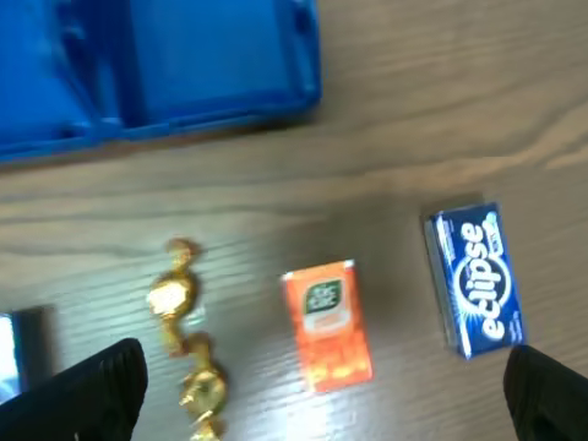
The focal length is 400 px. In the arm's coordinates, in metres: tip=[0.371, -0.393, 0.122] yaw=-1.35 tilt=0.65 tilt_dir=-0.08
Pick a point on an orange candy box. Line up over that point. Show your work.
Orange candy box: at (328, 324)
Going straight down, the gripper lands at: (281, 319)
Offset right in the image: about 0.024 m
Offset up in the image: about 0.000 m
Image right, in the arm's axes = (cos(yaw), sin(yaw)) = (cos(-1.35), sin(-1.35)) = (0.219, -0.976)
Image up, in the arm's axes = (-sin(yaw), cos(yaw)) = (0.976, 0.219)
Move = offset right * image right + offset up * image up = 0.024 * (0.219, -0.976) + 0.000 * (0.976, 0.219) = (0.005, -0.023) m
New position = tip + move = (0.371, -0.393) + (0.005, -0.023) = (0.376, -0.416) m
Length of the move = sqrt(0.005^2 + (-0.023)^2) = 0.024 m
Lined up before moving (within 0.02 m)? 0.024 >= 0.02, so no
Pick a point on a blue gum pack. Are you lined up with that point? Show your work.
Blue gum pack: at (475, 282)
Going straight down, the gripper lands at: (281, 319)
Offset right in the image: about 0.099 m
Offset up in the image: about 0.023 m
Image right, in the arm's axes = (cos(yaw), sin(yaw)) = (cos(-1.35), sin(-1.35)) = (0.219, -0.976)
Image up, in the arm's axes = (-sin(yaw), cos(yaw)) = (0.976, 0.219)
Move = offset right * image right + offset up * image up = 0.099 * (0.219, -0.976) + 0.023 * (0.976, 0.219) = (0.044, -0.092) m
New position = tip + move = (0.371, -0.393) + (0.044, -0.092) = (0.415, -0.485) m
Length of the move = sqrt(0.044^2 + (-0.092)^2) = 0.102 m
Lined up (within 0.02 m)? 0.102 >= 0.02, so no
